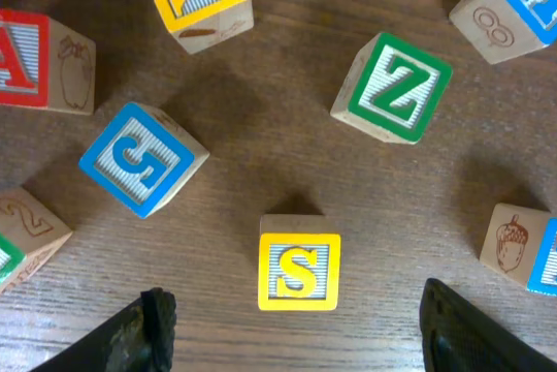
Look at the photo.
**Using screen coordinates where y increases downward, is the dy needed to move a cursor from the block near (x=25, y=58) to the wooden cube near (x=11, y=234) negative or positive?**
positive

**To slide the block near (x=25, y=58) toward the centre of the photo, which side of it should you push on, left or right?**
left

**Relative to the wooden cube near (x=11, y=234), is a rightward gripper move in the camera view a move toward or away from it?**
away from

